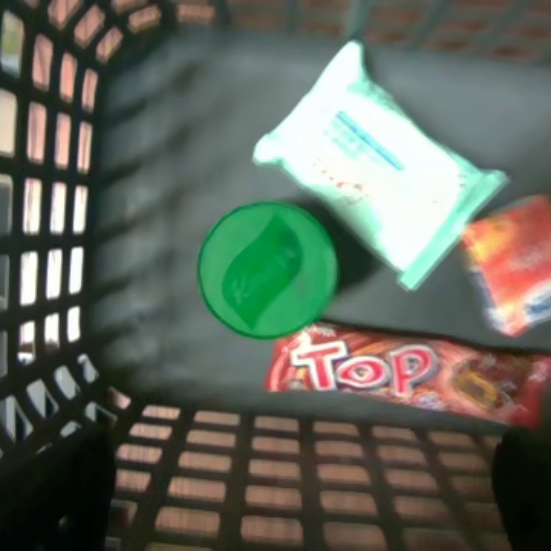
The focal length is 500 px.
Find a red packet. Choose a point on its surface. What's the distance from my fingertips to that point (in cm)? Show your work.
Where the fingertips would meet: pixel (295, 452), depth ≈ 9.5 cm
Red packet: pixel (516, 244), depth ≈ 29.6 cm
Forward = object depth - fingertip depth = 29.6 - 9.5 = 20.1 cm
Right of the fingertips ≈ 13.0 cm
Down from the fingertips ≈ -5.3 cm
Distance = √(forward² + right² + down²) = √(20.1² + 13.0² + (-5.3)²) = 24.5 cm
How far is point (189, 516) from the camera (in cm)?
21.0
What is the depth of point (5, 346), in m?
0.229
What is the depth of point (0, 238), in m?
0.219
